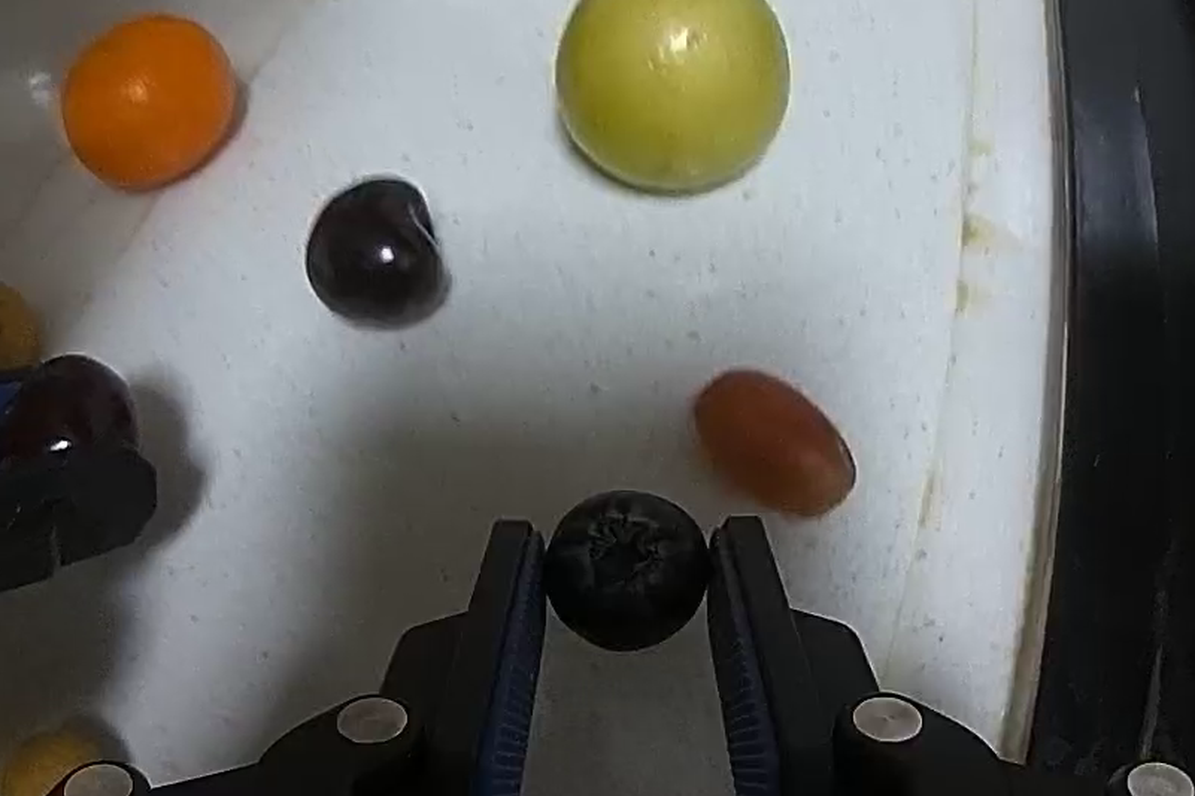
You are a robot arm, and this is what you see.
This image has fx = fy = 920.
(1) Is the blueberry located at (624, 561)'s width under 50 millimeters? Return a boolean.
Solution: True
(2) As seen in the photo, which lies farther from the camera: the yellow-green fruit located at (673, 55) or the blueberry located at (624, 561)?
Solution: It's the yellow-green fruit.
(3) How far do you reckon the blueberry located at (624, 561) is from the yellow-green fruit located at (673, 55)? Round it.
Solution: roughly 9 centimeters
